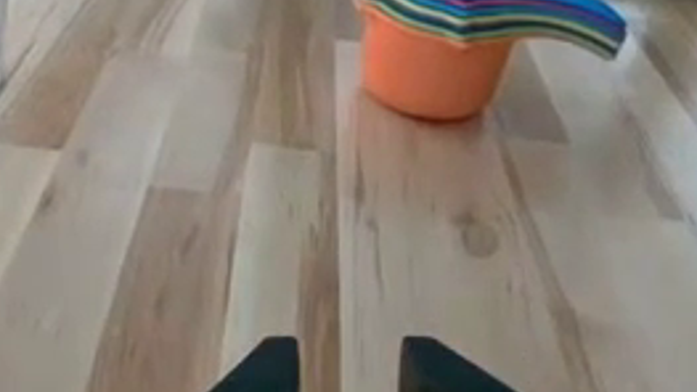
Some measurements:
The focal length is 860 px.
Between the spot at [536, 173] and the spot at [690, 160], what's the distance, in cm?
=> 10.4 centimetres
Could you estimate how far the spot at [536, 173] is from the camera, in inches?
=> 18.2 inches
